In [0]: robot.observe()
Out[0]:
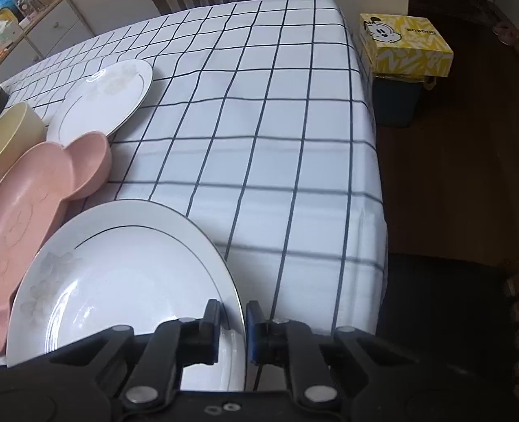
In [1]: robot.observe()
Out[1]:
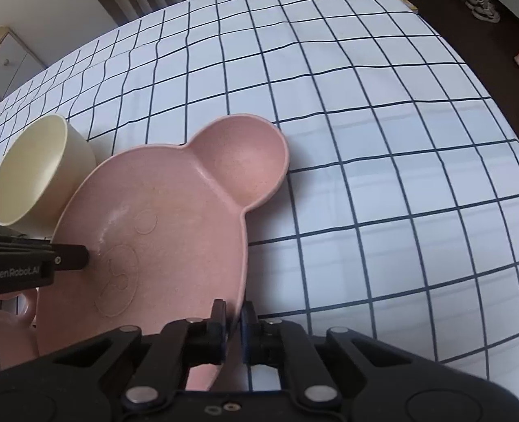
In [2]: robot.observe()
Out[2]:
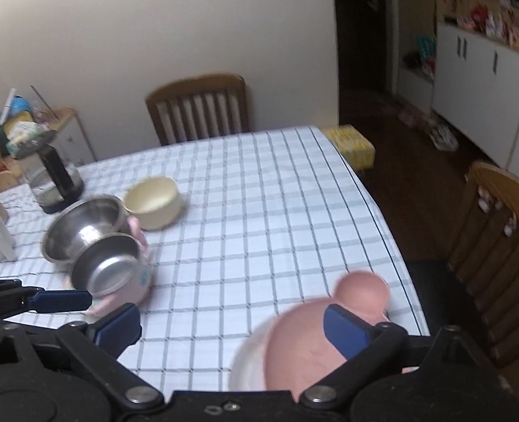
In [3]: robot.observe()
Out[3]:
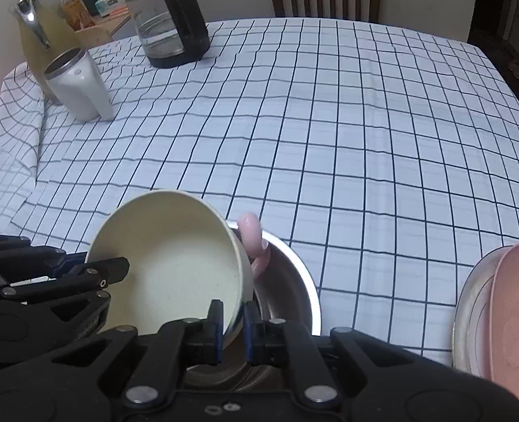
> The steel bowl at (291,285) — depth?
0.253 meters.
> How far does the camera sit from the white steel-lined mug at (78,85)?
0.411 meters.
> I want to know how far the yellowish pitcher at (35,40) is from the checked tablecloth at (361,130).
0.630 meters.
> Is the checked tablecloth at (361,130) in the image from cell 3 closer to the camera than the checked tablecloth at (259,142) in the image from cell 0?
No.
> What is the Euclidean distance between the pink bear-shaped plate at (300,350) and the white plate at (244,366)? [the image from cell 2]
0.068 meters.
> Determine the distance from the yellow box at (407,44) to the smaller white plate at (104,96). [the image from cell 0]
0.881 meters.
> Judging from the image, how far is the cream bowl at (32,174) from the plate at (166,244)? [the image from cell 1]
0.199 meters.
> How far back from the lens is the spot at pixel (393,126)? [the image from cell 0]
1.113 meters.
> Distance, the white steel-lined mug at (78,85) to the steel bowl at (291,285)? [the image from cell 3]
0.457 meters.
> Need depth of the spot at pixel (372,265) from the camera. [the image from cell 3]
0.296 meters.
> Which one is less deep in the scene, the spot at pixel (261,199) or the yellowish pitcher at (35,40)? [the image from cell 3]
The spot at pixel (261,199).
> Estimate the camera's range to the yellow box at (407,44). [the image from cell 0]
0.768 meters.
